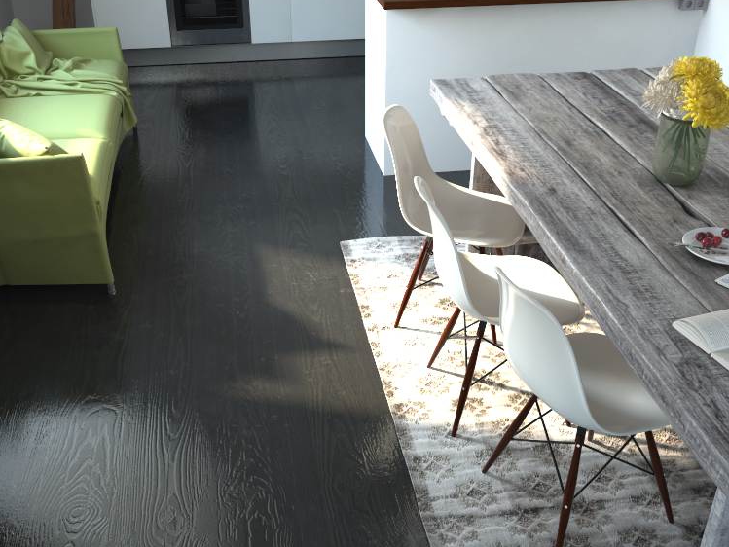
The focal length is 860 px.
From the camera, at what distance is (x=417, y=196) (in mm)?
3342

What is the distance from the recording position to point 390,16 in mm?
4262

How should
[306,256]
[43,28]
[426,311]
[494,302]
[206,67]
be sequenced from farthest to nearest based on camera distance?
[43,28], [206,67], [306,256], [426,311], [494,302]

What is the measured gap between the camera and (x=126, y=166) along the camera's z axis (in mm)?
4775

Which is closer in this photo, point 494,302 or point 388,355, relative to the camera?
point 494,302

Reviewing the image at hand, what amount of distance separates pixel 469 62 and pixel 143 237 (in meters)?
1.86

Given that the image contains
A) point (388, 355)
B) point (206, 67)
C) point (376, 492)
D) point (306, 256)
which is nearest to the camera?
point (376, 492)

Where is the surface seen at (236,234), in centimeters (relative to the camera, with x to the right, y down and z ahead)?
(-60, -18, 406)

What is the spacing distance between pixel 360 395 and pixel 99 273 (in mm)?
1275

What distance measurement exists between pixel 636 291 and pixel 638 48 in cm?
289

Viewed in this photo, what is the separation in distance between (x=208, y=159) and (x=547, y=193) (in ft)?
9.04

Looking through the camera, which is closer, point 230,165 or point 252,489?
point 252,489

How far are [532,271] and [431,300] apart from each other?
2.31 feet

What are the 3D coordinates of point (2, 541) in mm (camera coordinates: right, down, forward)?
(-1015, 751, 2388)

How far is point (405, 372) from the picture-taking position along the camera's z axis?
10.1 ft

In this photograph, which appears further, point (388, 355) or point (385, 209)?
point (385, 209)

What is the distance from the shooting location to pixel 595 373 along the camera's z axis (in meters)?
2.42

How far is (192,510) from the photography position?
2.50 m

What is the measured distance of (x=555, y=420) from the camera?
9.35 feet

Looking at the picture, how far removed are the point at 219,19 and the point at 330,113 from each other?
1.43 metres

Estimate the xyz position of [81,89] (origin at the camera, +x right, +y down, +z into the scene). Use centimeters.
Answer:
(-147, -96, 451)

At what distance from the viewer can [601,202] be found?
2493 mm

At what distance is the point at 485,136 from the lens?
9.71ft
